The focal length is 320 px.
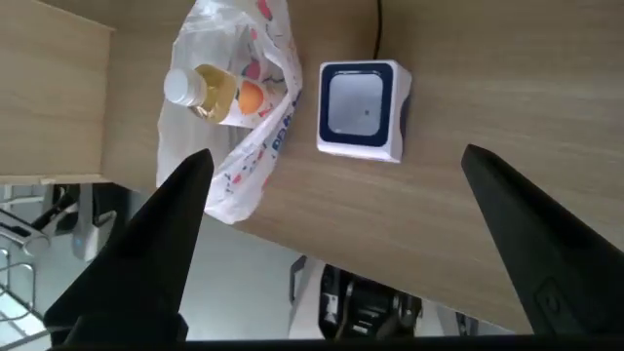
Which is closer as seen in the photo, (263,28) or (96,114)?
(263,28)

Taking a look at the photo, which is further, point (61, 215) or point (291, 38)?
point (61, 215)

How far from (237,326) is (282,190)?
1.332m

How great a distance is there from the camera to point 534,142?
0.326m

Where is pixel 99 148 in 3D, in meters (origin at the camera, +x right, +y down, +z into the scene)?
(-0.476, -0.060, 0.712)

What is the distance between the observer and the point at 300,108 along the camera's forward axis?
1.510 feet

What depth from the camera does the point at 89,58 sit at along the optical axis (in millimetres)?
654

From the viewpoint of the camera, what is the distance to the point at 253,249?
1.489 meters

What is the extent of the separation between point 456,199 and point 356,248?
14.0cm

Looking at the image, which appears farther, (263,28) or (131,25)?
(131,25)

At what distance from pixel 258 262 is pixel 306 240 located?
1096 mm

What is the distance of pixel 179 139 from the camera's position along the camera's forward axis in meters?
0.512

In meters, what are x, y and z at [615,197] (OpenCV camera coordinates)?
(0.287, 0.021, 0.297)

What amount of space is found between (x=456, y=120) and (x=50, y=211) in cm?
222.3

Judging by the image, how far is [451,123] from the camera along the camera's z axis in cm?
36.4

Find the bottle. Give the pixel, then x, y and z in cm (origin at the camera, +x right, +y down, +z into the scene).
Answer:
(211, 93), at (-10.8, -8.9, 34.4)

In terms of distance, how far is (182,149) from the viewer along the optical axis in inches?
20.05

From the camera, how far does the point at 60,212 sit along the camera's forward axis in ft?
5.856
